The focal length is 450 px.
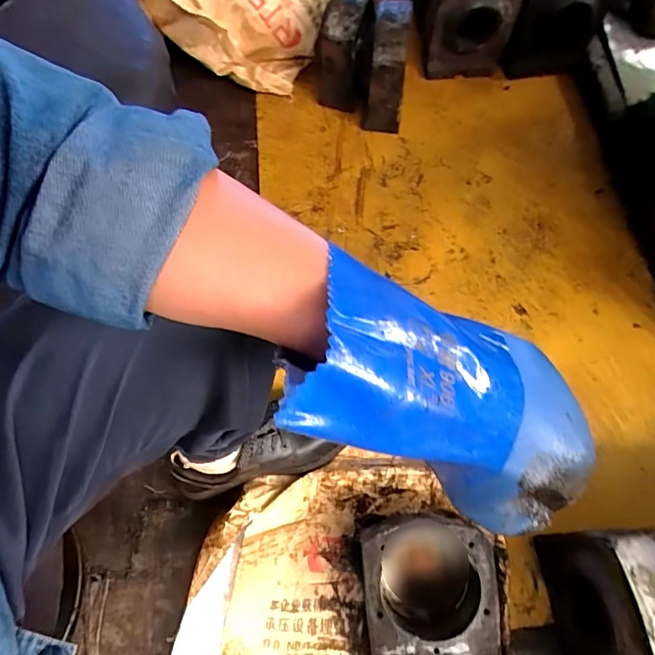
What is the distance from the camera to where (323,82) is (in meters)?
0.853

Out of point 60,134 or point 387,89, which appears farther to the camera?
point 387,89

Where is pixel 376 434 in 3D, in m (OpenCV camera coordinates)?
(0.020, 0.044, 0.189)

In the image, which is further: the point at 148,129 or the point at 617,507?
the point at 617,507

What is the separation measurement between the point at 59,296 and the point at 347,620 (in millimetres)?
552

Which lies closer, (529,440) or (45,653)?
(529,440)

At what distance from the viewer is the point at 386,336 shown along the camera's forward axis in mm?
197

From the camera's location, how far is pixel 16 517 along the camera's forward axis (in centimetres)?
31.8

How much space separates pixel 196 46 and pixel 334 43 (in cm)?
33.9

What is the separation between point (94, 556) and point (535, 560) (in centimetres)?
60.3

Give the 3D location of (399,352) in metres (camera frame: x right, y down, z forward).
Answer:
(0.031, 0.011, 0.194)

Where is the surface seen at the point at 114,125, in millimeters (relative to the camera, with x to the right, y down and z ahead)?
(-98, -92, 205)

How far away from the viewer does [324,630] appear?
1.872 feet

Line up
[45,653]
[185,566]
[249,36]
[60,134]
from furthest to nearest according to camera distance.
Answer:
[249,36] → [185,566] → [45,653] → [60,134]

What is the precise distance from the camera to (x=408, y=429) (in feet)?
0.629

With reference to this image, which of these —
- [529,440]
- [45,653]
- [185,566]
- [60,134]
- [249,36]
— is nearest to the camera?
[60,134]

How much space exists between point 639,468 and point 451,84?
2.391 feet

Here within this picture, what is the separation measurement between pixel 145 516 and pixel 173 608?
0.125 meters

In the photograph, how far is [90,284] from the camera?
206 millimetres

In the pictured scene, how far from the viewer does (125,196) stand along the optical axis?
7.62 inches

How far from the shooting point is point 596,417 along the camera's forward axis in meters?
0.675

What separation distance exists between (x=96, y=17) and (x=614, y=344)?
0.920 meters

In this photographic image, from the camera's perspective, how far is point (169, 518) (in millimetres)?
642
